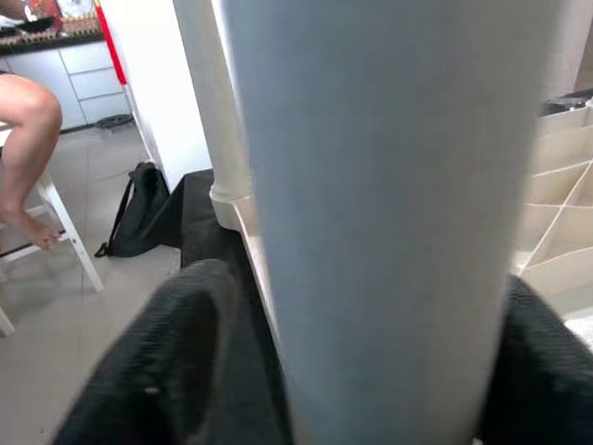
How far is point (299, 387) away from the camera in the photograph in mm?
68

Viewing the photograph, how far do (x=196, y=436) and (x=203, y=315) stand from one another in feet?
0.066

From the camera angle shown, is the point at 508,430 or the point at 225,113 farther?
the point at 225,113

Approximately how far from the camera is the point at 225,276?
0.092 meters

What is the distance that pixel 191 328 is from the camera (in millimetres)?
70

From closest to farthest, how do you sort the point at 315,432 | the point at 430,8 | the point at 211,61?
the point at 430,8, the point at 315,432, the point at 211,61

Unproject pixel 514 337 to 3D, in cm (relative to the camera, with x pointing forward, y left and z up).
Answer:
(6.2, -3.4, -1.8)

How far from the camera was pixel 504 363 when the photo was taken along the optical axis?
62 mm

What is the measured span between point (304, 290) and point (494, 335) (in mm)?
30

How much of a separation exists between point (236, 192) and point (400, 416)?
34.1cm

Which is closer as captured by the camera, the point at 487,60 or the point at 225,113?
the point at 487,60

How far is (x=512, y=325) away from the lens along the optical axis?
0.063 meters

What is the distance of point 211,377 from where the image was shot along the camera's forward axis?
7.2 centimetres

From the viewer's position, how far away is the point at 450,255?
57 millimetres

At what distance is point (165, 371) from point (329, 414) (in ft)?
0.089

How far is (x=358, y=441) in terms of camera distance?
0.064 m

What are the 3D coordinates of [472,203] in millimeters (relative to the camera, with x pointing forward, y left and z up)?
(56, -25, 3)
